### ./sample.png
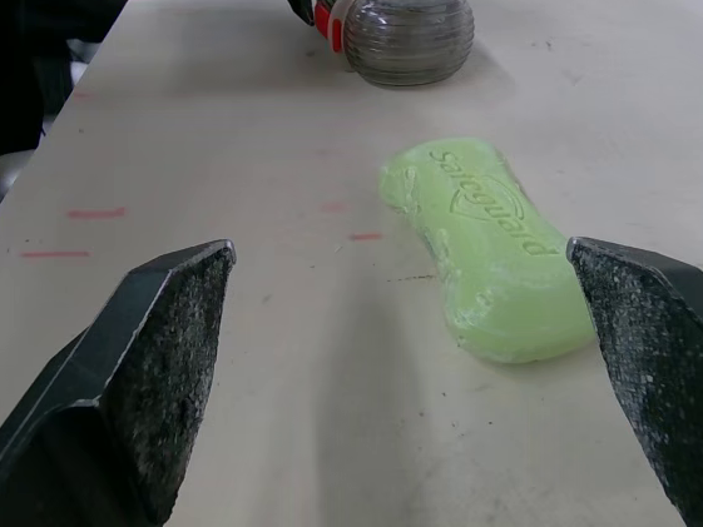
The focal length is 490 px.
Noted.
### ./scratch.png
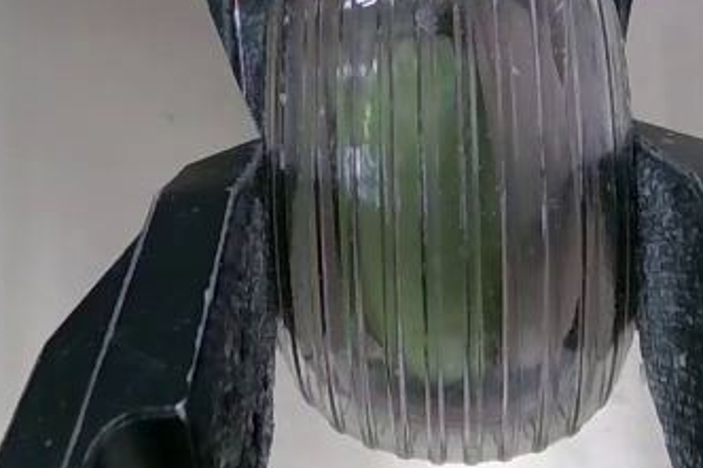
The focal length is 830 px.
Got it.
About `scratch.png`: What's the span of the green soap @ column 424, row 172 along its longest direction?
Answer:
about 3.6 cm
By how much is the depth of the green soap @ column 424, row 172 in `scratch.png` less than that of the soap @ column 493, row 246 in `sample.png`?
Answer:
6.2 cm
